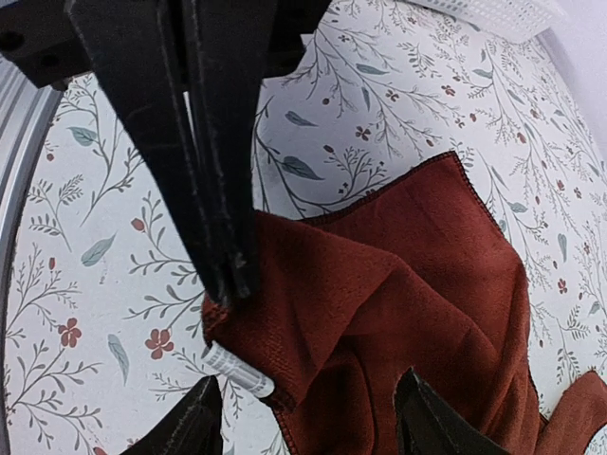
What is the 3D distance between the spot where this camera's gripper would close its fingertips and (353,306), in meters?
0.04

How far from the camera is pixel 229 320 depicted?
9.0 cm

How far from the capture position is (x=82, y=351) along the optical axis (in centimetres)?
15.8

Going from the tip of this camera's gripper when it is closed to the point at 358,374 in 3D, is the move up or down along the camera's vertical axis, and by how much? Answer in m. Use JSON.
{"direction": "down", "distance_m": 0.038}

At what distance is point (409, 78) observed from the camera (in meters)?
0.29

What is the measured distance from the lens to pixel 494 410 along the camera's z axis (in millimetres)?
165

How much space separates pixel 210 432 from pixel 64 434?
6.02 inches

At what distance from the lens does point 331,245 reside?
4.99 inches

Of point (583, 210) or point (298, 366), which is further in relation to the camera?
point (583, 210)

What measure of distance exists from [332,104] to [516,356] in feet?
0.80

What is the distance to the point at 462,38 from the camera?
359mm

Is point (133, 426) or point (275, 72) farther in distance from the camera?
point (133, 426)

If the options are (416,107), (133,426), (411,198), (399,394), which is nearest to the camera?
(399,394)

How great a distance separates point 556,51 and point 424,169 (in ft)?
1.66

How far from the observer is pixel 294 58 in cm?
11.1

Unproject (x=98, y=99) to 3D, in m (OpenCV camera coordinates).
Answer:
(-0.175, -0.107, 0.221)

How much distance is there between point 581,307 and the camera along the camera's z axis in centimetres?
24.3

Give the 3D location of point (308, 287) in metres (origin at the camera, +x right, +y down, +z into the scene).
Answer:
(0.001, 0.023, 0.117)

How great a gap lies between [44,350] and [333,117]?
0.28 m

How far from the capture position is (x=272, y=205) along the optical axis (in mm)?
217

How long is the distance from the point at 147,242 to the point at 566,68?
685 mm

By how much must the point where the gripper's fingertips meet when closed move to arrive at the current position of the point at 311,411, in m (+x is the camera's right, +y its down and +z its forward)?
(0.003, 0.060, 0.079)

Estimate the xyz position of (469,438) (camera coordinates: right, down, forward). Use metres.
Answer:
(0.036, 0.047, 0.054)

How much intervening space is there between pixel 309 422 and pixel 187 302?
104 millimetres

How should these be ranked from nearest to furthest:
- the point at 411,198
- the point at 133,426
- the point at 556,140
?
the point at 133,426
the point at 411,198
the point at 556,140

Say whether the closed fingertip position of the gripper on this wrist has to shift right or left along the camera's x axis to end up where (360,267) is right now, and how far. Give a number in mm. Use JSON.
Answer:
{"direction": "right", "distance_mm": 22}
